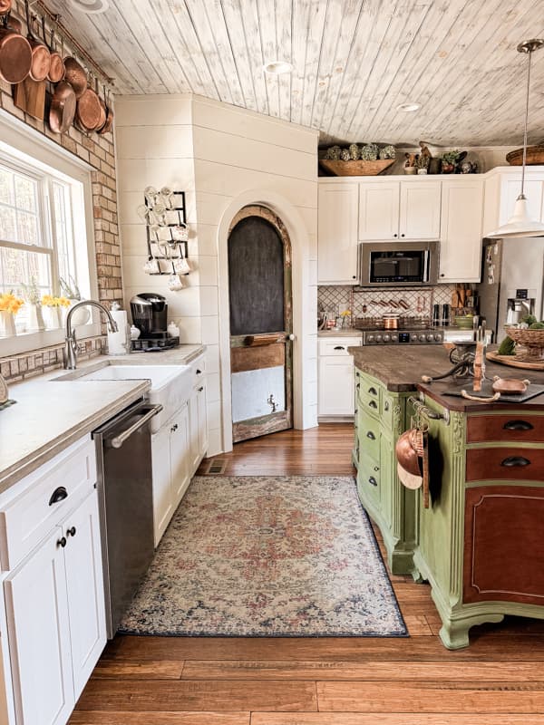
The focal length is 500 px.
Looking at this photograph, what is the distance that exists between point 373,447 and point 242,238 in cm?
240

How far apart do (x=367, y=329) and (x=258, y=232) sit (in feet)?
5.25

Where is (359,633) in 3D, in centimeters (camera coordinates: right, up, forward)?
(35, -109, 201)

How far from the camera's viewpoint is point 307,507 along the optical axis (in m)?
3.16

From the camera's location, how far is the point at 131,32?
288cm

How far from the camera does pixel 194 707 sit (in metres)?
1.66

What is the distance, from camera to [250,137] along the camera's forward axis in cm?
423

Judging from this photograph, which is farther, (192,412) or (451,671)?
(192,412)

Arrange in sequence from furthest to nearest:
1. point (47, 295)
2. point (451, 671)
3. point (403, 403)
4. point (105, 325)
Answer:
point (105, 325) → point (47, 295) → point (403, 403) → point (451, 671)

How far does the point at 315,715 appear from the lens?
5.31 ft

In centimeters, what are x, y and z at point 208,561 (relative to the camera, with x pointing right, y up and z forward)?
(-33, -102, 255)

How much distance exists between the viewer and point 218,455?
4.24m

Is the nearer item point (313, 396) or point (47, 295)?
point (47, 295)

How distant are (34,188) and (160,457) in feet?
5.75

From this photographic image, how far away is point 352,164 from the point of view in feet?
16.5

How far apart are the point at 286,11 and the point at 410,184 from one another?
272 cm

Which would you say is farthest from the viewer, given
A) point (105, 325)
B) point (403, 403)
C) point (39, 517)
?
point (105, 325)

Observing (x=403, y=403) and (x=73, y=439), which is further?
(x=403, y=403)

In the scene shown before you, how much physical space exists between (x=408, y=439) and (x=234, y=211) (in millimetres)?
2808

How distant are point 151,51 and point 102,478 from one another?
273cm

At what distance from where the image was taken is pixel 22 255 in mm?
2771

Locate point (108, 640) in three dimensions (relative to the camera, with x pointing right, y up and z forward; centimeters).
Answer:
(-64, -108, 194)

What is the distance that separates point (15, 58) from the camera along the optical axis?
7.30 ft
